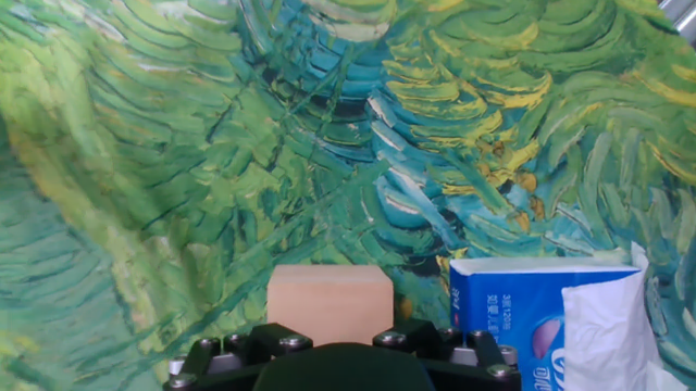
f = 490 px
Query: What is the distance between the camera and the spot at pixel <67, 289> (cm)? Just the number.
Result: 27.9
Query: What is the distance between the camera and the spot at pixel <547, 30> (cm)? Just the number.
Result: 30.6
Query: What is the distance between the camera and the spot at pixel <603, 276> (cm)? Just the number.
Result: 26.0
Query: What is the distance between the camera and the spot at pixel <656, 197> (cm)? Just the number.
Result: 31.1
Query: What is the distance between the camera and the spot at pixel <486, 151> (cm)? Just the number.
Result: 30.2
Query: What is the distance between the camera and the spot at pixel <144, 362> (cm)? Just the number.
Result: 28.1
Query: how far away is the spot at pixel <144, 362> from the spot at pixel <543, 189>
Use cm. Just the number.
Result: 25.7
